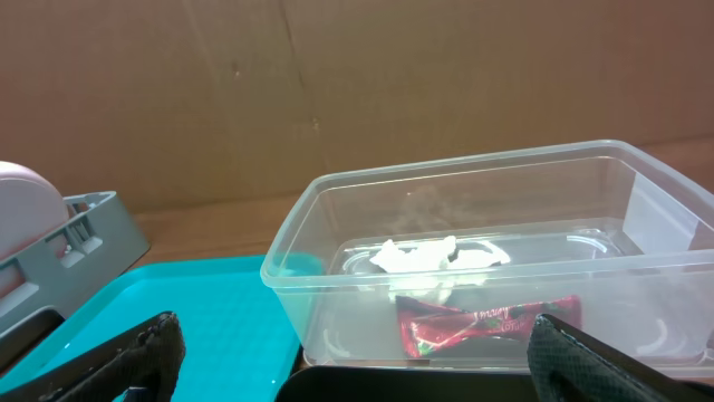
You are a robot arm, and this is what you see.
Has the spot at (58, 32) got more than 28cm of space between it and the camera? yes
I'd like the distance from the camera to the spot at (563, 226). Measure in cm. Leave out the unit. 38.7
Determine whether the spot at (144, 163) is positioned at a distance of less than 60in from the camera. yes
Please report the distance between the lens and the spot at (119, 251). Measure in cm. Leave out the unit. 53.3
